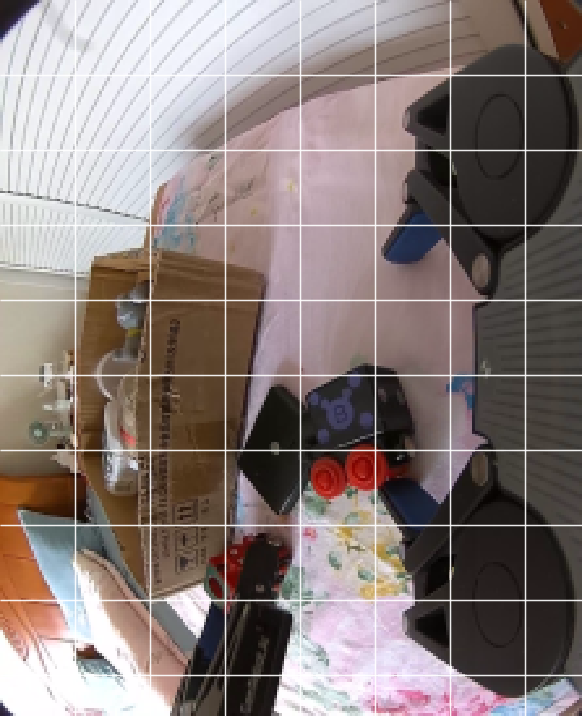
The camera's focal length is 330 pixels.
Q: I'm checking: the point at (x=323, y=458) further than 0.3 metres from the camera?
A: no
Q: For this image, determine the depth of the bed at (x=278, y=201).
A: ~0.204 metres
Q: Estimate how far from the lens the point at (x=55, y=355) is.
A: ~1.125 metres
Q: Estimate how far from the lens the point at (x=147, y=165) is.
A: ~0.440 metres
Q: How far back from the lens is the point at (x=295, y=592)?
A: ~0.191 metres
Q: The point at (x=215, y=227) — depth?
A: ~0.256 metres
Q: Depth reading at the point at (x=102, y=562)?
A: ~0.806 metres
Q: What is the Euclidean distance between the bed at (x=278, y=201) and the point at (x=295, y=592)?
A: ~0.265 metres
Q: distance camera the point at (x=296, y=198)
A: ~0.192 metres
